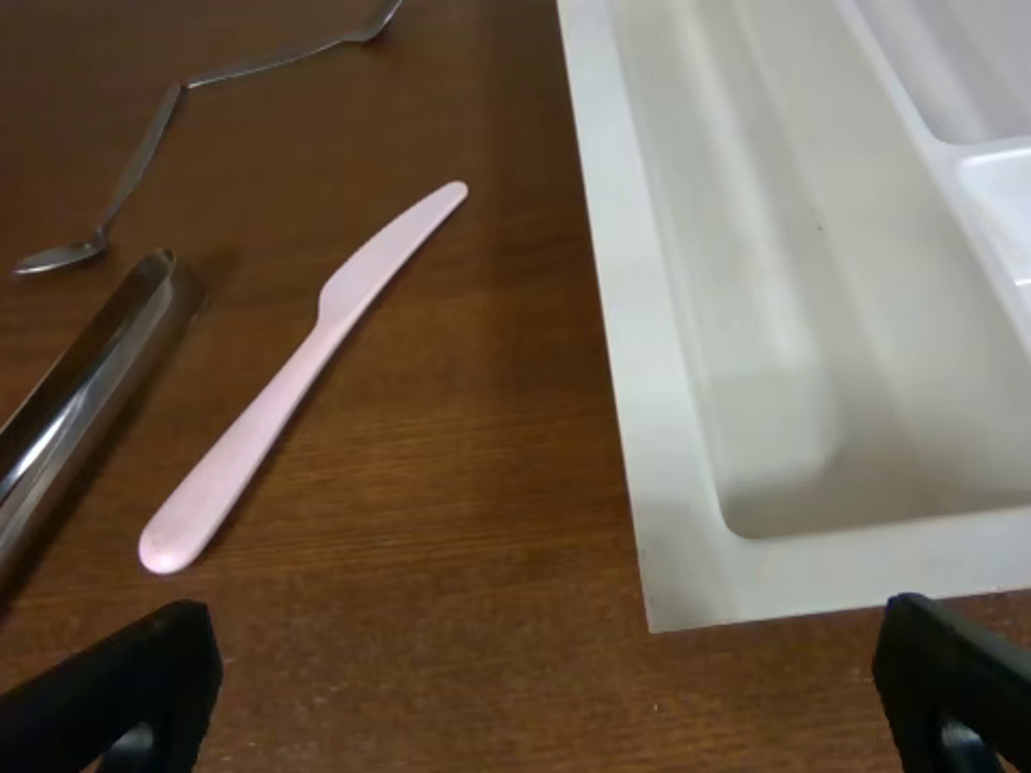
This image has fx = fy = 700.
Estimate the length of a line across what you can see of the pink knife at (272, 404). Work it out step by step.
Actual size ≈ 16.4 cm
Edges: (151, 568), (428, 196)
Size in the image = √((428 - 151)² + (568 - 196)²) = 464 px
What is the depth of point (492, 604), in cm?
19.3
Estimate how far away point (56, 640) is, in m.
0.208
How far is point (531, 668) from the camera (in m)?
0.183
